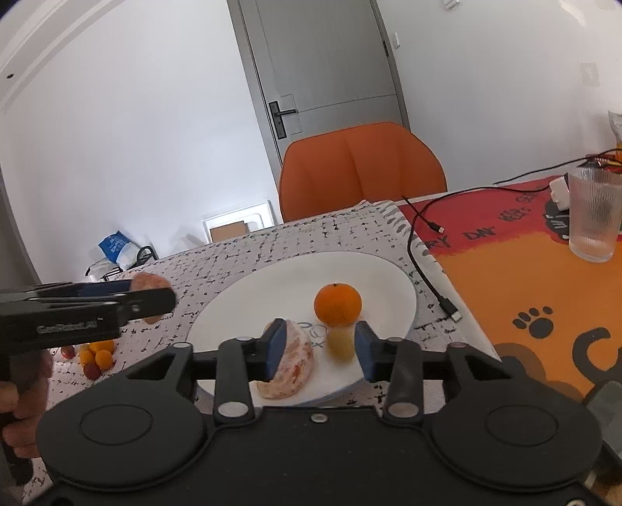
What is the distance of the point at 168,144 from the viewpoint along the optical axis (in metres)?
1.58

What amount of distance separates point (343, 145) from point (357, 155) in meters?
0.05

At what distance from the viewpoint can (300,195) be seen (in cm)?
75.5

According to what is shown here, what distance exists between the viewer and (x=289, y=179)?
75.4cm

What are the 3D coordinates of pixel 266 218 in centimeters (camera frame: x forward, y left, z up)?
(179.8, 33.1, 24.1)

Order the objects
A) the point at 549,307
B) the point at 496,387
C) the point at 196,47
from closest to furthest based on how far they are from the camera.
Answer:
the point at 496,387, the point at 549,307, the point at 196,47

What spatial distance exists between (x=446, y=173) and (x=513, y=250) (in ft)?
3.75

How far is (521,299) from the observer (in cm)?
23.2

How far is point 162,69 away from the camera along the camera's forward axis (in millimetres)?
1363

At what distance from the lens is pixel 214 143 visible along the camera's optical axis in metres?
1.61

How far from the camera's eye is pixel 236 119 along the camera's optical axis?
155.7 cm

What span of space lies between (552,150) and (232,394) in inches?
33.74

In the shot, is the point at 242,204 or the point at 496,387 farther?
the point at 242,204

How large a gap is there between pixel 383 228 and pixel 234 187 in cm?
149.1

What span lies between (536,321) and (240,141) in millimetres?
1738

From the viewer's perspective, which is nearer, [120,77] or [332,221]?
[332,221]

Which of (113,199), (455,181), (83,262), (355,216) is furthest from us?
(83,262)

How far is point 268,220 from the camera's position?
1.80m

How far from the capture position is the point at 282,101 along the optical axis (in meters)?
1.52

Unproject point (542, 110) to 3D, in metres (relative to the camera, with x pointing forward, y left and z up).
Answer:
(0.520, -0.588, 0.388)

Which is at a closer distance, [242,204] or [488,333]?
[488,333]

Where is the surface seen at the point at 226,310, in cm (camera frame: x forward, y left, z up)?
(28.7, 9.7, -5.5)

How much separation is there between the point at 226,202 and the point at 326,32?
124.7cm
